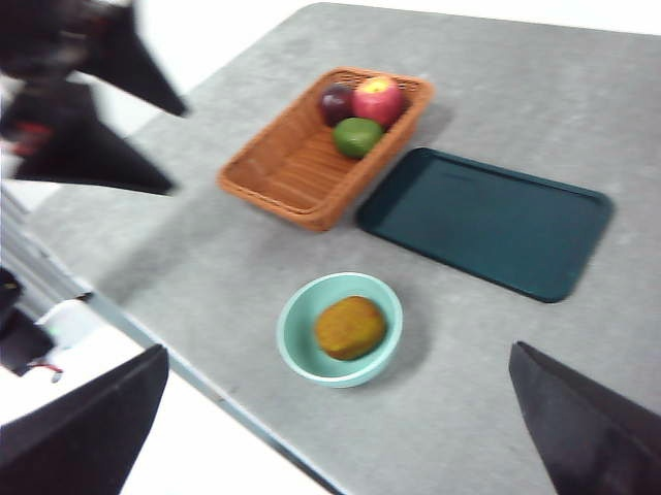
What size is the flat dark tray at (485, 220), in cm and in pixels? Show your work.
Actual span ≈ 27.0 cm
Opposite edges: (386, 176), (591, 255)
Span in pixels = √((591 - 386)² + (255 - 176)²) = 220 px
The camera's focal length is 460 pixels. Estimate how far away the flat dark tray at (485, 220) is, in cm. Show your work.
Depth = focal length × actual span / span in pixels = 460 × 27.0 / 220 = 56.5 cm
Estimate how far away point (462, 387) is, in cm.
44.0
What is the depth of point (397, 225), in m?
0.582
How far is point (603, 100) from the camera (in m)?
0.645
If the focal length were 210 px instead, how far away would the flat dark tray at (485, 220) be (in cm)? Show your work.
Depth = focal length × actual span / span in pixels = 210 × 27.0 / 220 = 25.8 cm
